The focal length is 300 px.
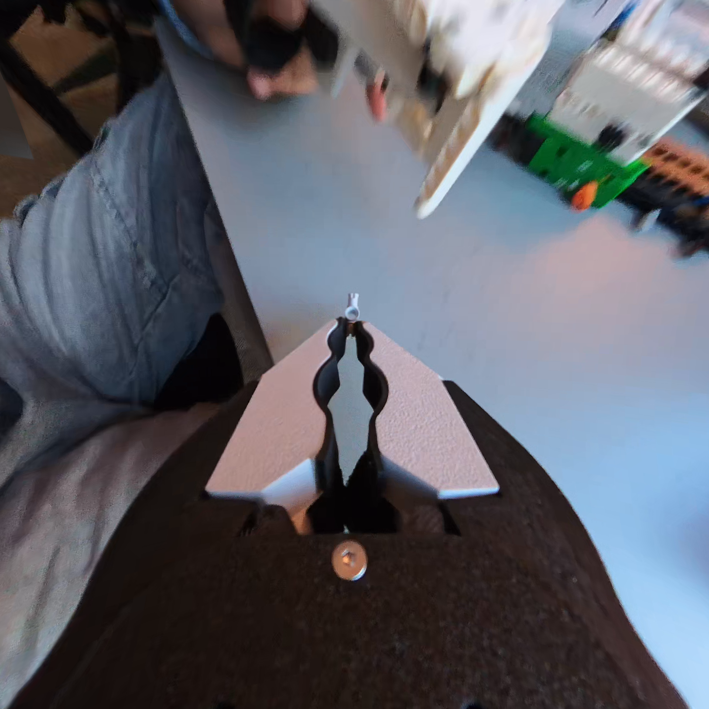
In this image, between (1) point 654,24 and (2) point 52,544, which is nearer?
(1) point 654,24

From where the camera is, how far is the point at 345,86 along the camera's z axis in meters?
0.217

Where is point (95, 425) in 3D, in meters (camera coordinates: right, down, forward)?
(-0.276, 0.075, 0.317)

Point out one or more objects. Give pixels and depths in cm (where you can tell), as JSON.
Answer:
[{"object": "small grey pin", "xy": [352, 307], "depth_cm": 15.5}, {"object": "sub-assembly", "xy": [452, 115]}]

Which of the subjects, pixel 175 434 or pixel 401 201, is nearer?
pixel 401 201

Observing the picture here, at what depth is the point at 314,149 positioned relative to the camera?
204mm

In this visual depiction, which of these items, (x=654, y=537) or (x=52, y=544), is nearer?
(x=654, y=537)

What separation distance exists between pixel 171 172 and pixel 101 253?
10.6 cm

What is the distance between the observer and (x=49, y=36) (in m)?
1.086

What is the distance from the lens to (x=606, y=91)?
0.493 ft

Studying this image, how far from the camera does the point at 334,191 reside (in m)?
0.197

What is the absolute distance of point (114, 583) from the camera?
0.050 metres

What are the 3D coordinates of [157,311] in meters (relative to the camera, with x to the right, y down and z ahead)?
(-0.218, -0.047, 0.329)

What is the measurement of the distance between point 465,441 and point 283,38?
192mm

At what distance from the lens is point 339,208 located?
19.4cm

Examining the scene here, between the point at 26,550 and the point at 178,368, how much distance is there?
0.235m

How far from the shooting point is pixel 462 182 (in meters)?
0.202

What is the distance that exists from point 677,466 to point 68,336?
0.493 m
